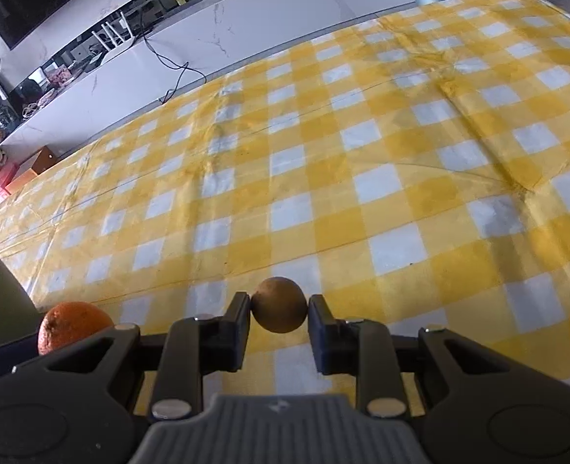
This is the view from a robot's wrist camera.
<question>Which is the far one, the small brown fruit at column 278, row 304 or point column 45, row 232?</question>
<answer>point column 45, row 232</answer>
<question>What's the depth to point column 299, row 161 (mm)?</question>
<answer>about 284 mm</answer>
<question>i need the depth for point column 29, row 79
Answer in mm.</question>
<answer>about 1693 mm</answer>
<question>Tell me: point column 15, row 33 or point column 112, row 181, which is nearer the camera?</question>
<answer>point column 112, row 181</answer>
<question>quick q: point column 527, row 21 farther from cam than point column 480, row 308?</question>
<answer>yes</answer>
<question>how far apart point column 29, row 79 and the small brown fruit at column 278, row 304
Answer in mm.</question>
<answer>about 2397 mm</answer>
